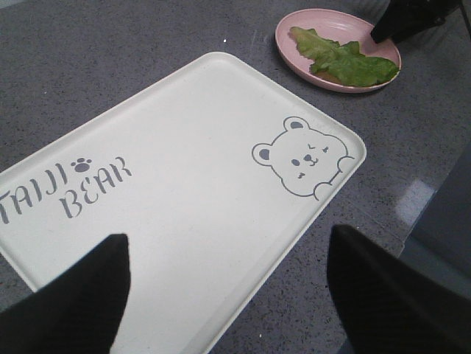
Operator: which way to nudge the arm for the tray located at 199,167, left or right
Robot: Left
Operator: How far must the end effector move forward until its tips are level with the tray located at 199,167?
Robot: 11.3 inches
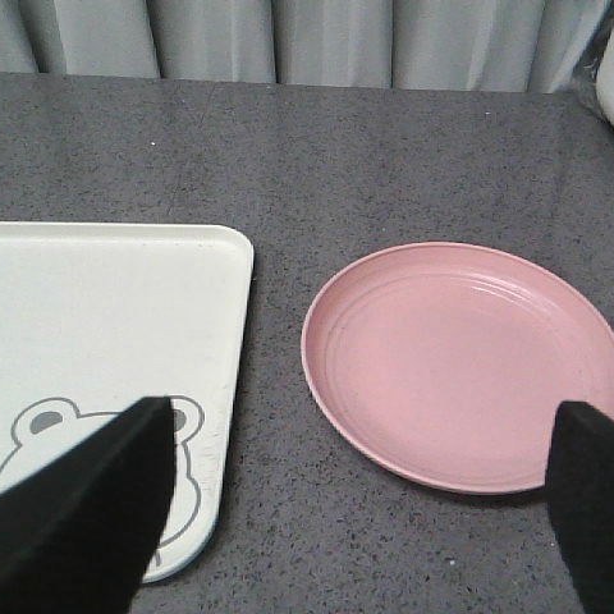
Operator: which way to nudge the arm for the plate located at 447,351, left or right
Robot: Right
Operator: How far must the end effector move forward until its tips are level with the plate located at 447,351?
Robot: 10.7 inches
